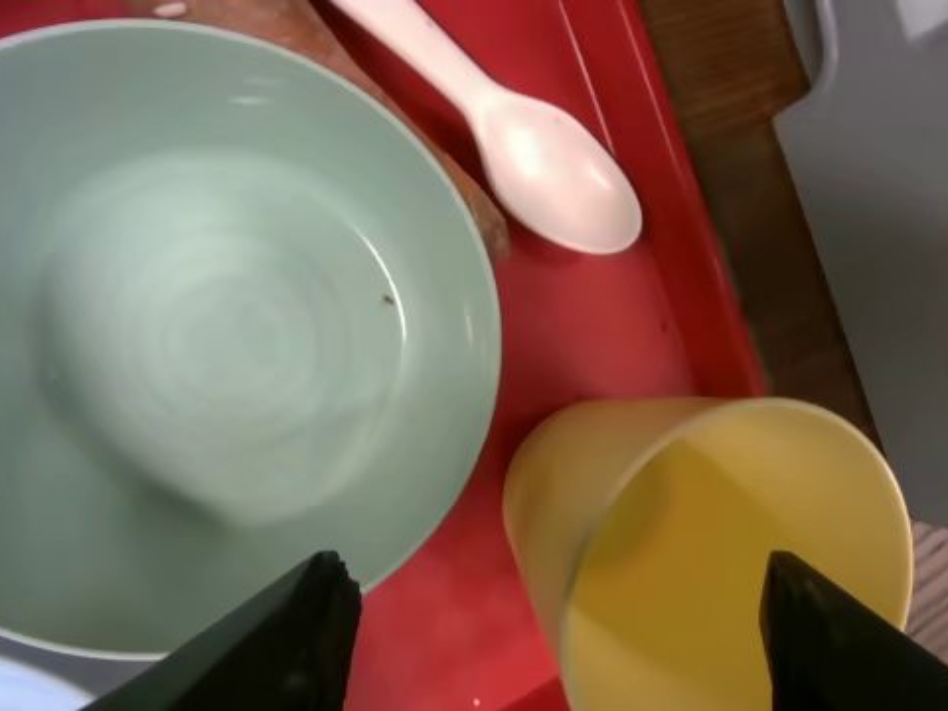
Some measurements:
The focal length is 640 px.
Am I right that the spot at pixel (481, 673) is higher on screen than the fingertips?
Nope.

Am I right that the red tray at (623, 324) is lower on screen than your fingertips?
Nope.

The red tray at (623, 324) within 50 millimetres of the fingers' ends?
Nope.

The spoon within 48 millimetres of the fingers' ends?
Nope.

